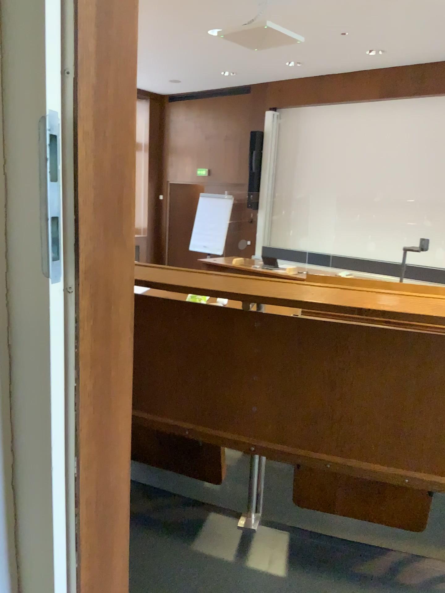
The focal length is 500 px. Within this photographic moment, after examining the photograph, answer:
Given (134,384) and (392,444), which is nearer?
(392,444)

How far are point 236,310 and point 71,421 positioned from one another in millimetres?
887

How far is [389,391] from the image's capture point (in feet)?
4.34

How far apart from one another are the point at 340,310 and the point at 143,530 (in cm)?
88

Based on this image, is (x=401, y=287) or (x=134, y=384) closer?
(x=401, y=287)

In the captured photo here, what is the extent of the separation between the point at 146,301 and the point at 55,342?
99 centimetres

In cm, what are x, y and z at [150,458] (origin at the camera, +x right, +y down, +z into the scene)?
(-25, 60, 177)

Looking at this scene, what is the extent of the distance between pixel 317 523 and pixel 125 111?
175cm

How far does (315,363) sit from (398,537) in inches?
25.8

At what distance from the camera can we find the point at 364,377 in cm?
134

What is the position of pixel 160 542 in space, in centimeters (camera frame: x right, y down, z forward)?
(-18, 72, 142)

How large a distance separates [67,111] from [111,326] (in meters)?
0.24

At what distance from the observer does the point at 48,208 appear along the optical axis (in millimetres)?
480

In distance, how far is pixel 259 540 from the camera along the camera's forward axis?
1.48 meters

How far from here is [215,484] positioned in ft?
6.21

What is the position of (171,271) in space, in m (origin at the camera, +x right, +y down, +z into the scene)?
(-0.14, -0.05, 1.37)

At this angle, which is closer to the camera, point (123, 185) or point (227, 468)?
point (123, 185)

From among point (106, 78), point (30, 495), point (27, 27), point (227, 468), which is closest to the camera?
point (27, 27)

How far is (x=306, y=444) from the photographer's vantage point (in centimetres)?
144

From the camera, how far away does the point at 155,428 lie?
1612 millimetres

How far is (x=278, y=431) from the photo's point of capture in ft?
4.79

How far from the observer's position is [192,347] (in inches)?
58.7

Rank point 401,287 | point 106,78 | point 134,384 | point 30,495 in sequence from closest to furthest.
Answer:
point 106,78, point 30,495, point 401,287, point 134,384
